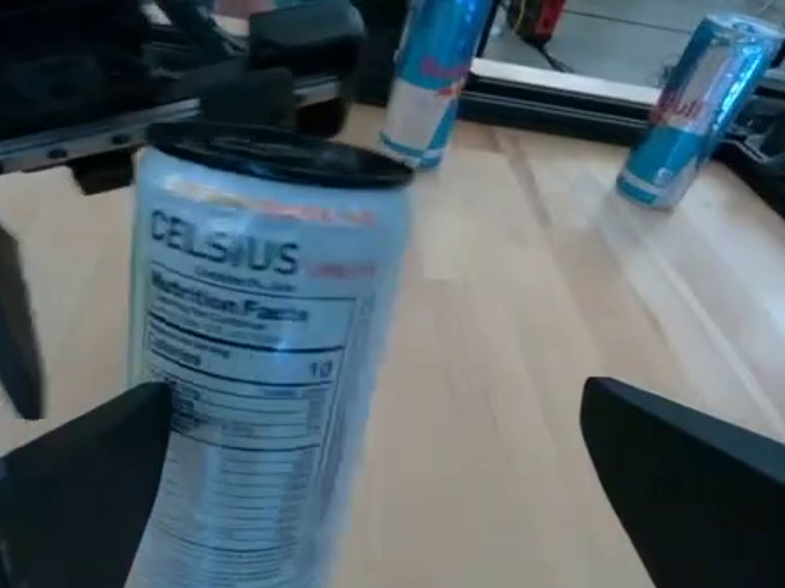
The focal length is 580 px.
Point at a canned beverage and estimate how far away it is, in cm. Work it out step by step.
Position in the image: (736, 41)
Endpoints: (663, 90), (728, 126)
Span in pixels = √((728 - 663)² + (126 - 90)²) = 74 px
Actual span ≈ 5.2 cm
Depth = focal length × actual span / span in pixels = 580 × 5.2 / 74 = 40.8 cm
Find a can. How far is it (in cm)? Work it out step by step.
Position in the image: (444, 30)
Endpoints: (397, 64), (464, 85)
Span in pixels = √((464 - 397)² + (85 - 64)²) = 70 px
Actual span ≈ 4.9 cm
Depth = focal length × actual span / span in pixels = 580 × 4.9 / 70 = 40.6 cm
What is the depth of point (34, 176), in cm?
36.3
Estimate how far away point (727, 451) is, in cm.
7.4
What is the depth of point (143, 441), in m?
0.09
